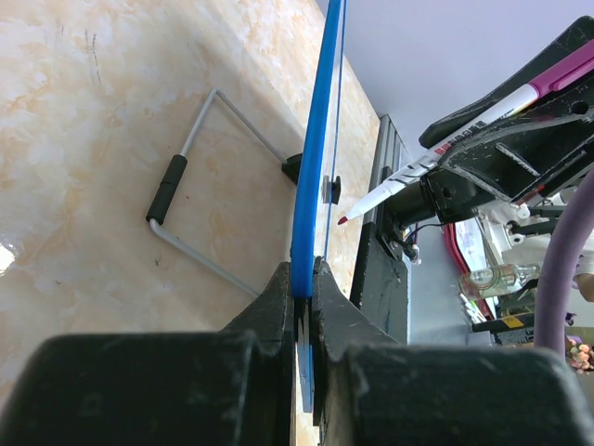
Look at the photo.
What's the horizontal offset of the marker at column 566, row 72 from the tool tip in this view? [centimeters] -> 13.8 centimeters right.
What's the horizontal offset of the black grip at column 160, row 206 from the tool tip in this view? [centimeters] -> 8.8 centimeters left.
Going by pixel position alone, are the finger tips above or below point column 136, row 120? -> Below.
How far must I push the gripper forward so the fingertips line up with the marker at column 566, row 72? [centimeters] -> 10.3 centimeters.
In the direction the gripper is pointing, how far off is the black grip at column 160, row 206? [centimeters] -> 6.8 centimeters.
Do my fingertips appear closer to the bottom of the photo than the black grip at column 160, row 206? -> Yes.
